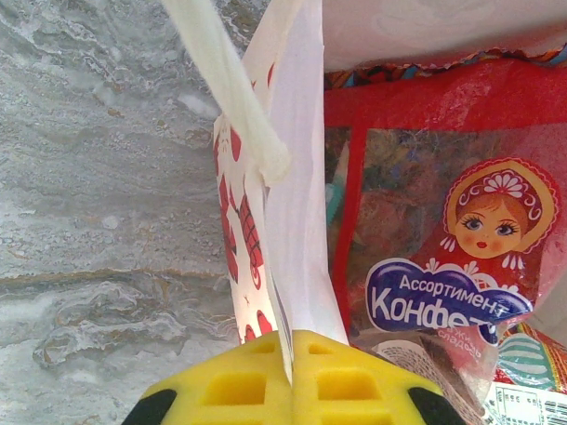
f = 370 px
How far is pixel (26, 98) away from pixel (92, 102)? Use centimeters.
The distance is about 4.2 cm.

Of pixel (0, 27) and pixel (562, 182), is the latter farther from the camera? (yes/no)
no

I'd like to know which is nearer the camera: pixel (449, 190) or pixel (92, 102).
The nearer one is pixel (449, 190).

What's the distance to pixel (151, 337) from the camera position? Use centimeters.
28.4 cm or so.

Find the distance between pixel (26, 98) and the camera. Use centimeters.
Estimated at 25.5 cm.

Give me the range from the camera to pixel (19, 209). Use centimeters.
Maybe 25.4 cm.

